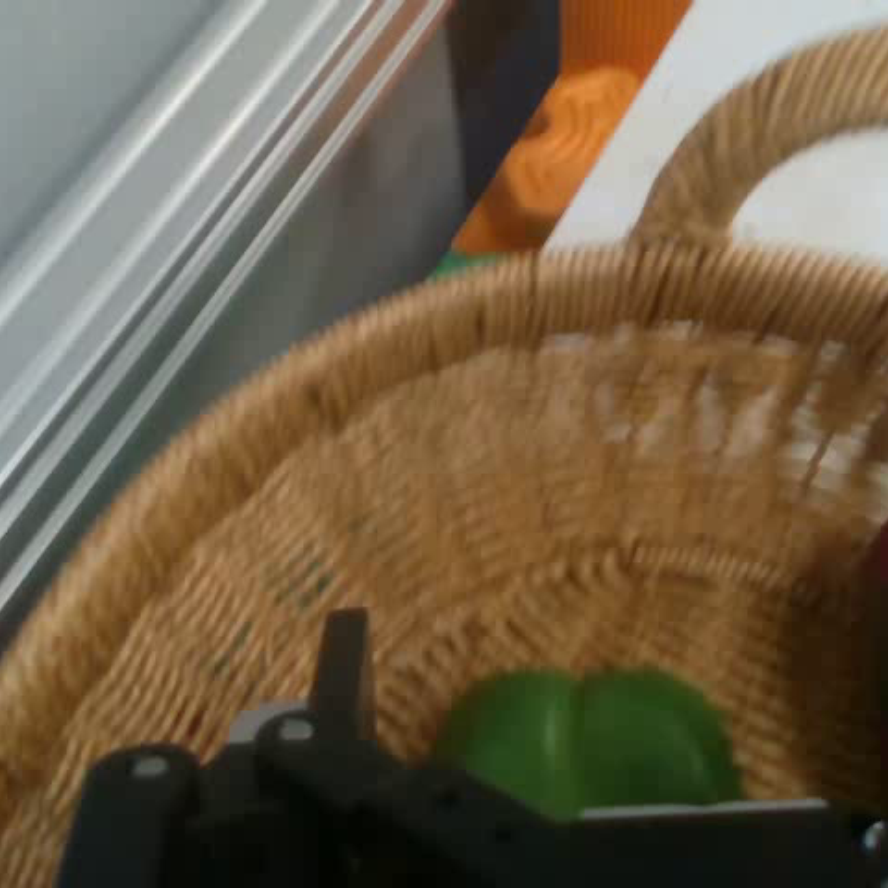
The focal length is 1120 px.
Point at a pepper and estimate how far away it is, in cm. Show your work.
Position in the image: (591, 737)
Endpoints: (431, 746), (729, 741)
Span in the image = sqrt((729 - 431)^2 + (746 - 741)^2) = 298 px
Real span: about 5.9 cm
Distance from the camera = focal length * real span / span in the image = 1120 * 5.9 / 298 = 22.2 cm
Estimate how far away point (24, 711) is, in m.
0.220
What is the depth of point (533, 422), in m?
0.276
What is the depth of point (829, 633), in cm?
27.0
